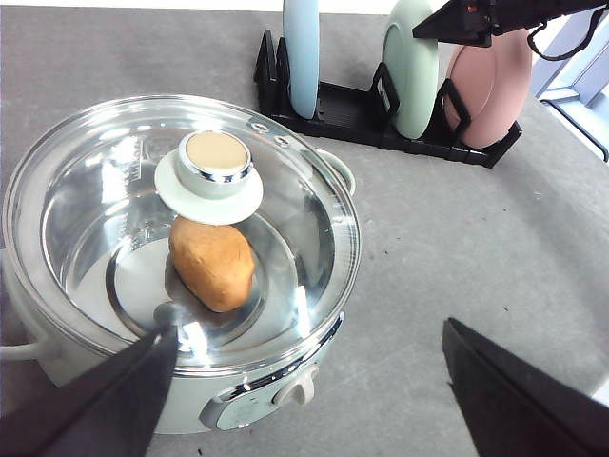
Q1. Please tell me the depth of the surface at (205, 69) as seen from the camera.
A1. 0.658 m.

Q2. Tell me which of the surface at (44, 409) and the surface at (511, 97) is more distant from the lens.
A2. The surface at (511, 97).

Q3. Estimate the true distance between the surface at (44, 409) and the surface at (191, 367).
A3. 0.177 m.

Q4. How much distance separates the camera from the surface at (198, 155)?
A4. 0.268 m.

Q5. Range to the surface at (486, 50)?
A5. 0.626 m.

